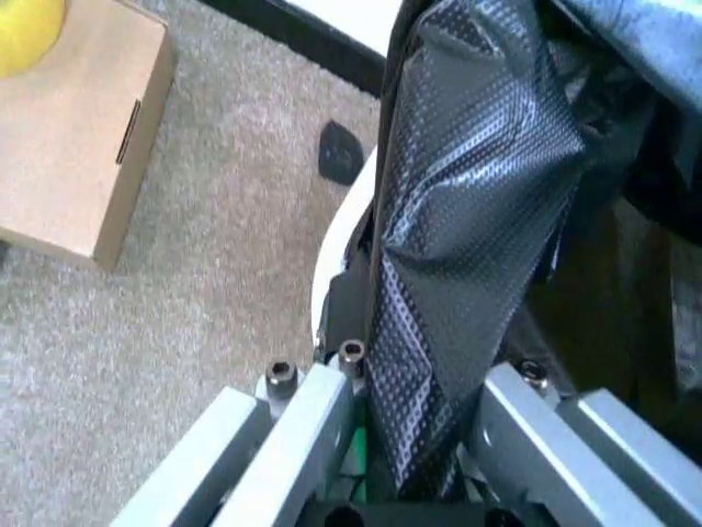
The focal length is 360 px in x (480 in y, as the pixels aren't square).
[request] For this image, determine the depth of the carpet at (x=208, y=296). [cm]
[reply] 37.0
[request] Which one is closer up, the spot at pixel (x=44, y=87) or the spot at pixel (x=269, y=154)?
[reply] spot at pixel (x=44, y=87)
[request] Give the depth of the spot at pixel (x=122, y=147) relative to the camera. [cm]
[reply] 31.3
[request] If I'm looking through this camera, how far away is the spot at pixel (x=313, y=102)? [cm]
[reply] 44.8
